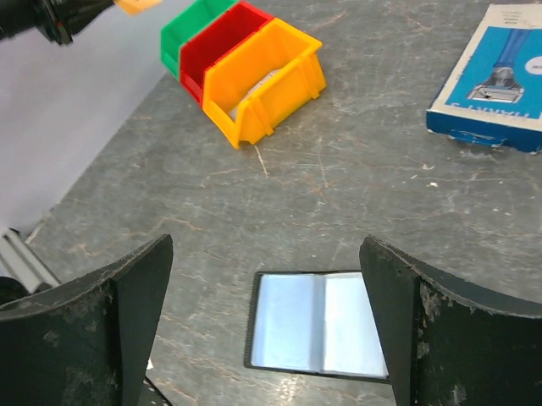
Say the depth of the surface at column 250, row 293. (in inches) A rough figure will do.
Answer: 15 inches
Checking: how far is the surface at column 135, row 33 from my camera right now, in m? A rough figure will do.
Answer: 0.72 meters
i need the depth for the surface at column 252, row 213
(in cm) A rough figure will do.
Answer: 45 centimeters
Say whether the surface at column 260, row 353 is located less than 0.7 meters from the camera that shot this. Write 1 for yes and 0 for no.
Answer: 1
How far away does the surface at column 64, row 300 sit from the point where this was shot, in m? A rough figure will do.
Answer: 0.08 meters
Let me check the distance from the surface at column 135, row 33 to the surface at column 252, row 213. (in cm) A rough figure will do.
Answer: 55 centimeters
